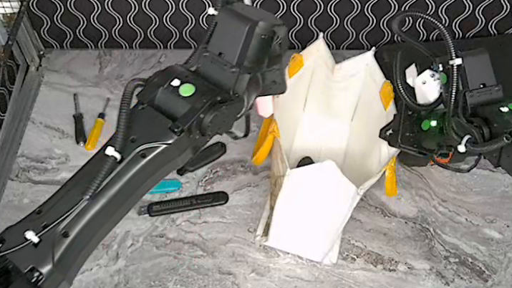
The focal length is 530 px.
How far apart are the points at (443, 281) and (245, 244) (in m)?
0.342
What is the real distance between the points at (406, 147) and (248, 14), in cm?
34.5
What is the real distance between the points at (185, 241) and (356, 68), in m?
0.425
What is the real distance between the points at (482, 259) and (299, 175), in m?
0.399
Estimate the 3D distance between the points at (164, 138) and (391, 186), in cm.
44.7
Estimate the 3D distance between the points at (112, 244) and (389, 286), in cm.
48.2
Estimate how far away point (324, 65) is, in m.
0.940
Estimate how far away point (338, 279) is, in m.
0.903
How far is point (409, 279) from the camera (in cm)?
90.3
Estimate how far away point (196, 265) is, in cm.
91.6
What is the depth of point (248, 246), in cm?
93.9
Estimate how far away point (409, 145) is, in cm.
77.1
